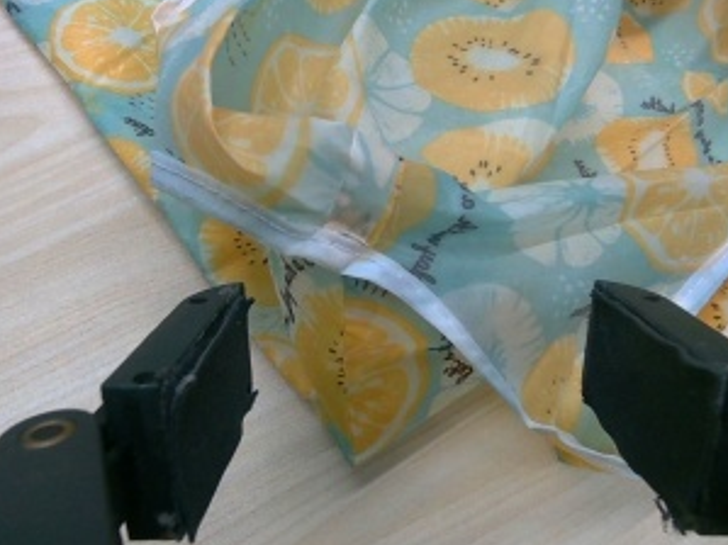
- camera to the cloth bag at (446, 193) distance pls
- 0.122 m
